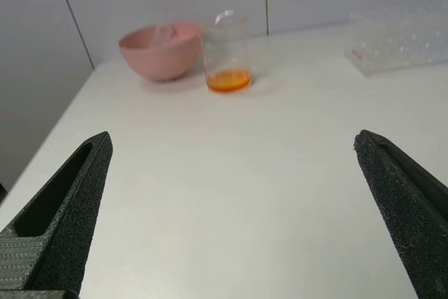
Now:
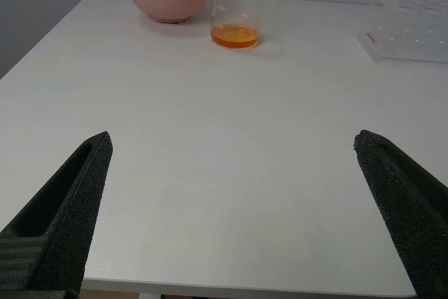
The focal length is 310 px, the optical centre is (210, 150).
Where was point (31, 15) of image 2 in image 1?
[49, 97]
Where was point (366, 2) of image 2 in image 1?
[349, 20]
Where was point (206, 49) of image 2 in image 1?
[205, 97]
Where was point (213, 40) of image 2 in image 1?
[210, 88]
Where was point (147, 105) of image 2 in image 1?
[158, 162]
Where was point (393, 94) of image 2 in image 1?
[389, 104]
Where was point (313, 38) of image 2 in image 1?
[303, 66]
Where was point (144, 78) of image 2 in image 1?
[152, 137]
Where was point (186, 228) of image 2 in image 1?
[208, 274]
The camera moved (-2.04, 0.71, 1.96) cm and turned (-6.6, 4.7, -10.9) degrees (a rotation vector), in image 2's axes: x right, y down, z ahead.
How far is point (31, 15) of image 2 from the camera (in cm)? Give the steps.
In image 1: (49, 97)
Lens distortion: small
With the camera's turn undone = (49, 97) rotated by (6.6, -4.7, 10.9) degrees = (27, 21)
Shift in y = 21 − 15 = 6 px, too small to triangulate
Depth ≈ 68.3 cm
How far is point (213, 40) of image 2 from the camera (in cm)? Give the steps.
In image 1: (210, 88)
Lens distortion: small
With the camera's turn undone = (210, 88) rotated by (6.6, -4.7, 10.9) degrees = (200, 49)
Shift in x = 200 − 213 = -13 px
Pixels from centre = 200 − 210 = -10 px
Depth = (focal length × move right − pixels from centre × move ahead) ÷ shift = (310 × (-2.04) − (-10) × 1.96) ÷ (-13) = (-632.4 − (-19.6)) ÷ (-13) = -612.8 ÷ (-13) = 47.1 cm
